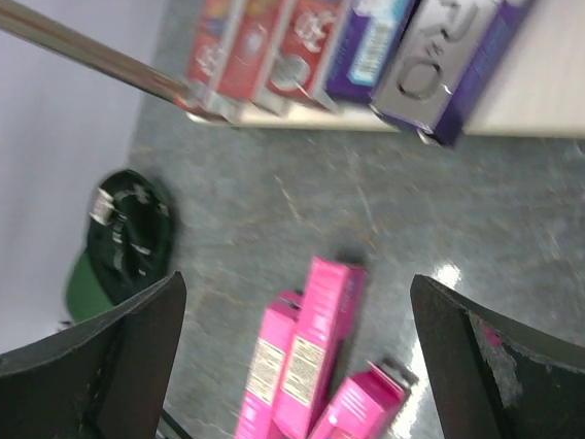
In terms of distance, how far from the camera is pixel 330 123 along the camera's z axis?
340 mm

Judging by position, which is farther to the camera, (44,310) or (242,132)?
(44,310)

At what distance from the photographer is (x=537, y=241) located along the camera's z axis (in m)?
0.285

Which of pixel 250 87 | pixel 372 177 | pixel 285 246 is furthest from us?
pixel 285 246

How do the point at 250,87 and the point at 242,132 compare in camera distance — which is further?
the point at 242,132

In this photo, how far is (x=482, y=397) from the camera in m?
0.090

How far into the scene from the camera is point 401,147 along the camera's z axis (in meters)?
0.364

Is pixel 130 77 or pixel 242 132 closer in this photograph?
pixel 130 77

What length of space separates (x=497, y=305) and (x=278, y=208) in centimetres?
24.1

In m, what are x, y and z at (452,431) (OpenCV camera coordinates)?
(0.044, 0.059, 0.108)

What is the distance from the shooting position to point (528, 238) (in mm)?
288

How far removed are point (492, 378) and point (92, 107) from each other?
753 millimetres

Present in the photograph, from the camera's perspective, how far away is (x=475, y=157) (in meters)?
0.321

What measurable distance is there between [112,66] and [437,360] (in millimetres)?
375

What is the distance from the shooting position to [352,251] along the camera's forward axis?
38.1 centimetres

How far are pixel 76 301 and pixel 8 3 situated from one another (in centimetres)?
45.1

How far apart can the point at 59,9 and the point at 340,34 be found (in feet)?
1.778

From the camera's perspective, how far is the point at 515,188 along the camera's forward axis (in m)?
0.299

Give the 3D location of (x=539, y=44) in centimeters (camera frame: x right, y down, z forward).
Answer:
(15.2, -10.7, 24.4)

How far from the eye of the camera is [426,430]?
313 millimetres

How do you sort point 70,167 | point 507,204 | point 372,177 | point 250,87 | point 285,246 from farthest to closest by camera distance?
point 70,167, point 285,246, point 372,177, point 250,87, point 507,204

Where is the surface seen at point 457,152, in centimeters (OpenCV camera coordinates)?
(13.7, -5.6, 33.1)

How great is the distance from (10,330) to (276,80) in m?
0.666
